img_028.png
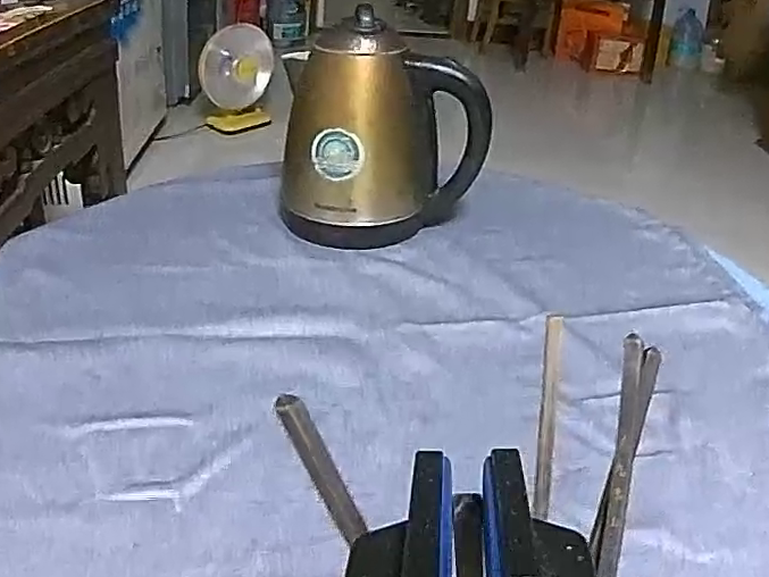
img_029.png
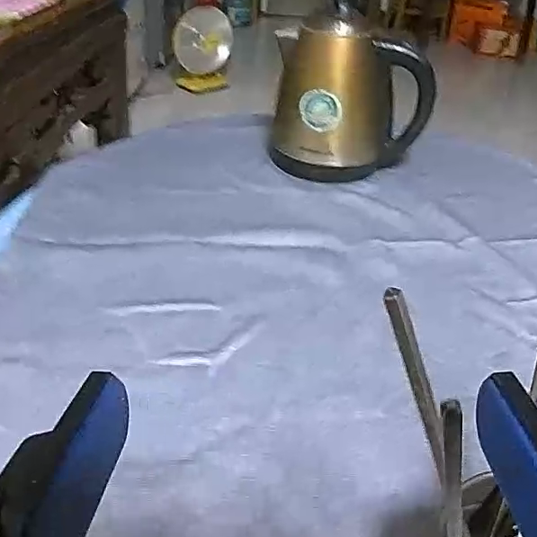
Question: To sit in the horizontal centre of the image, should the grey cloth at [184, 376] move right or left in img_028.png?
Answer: right

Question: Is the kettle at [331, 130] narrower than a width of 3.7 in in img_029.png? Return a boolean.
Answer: False

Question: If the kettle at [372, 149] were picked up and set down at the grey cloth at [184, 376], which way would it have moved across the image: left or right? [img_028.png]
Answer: left

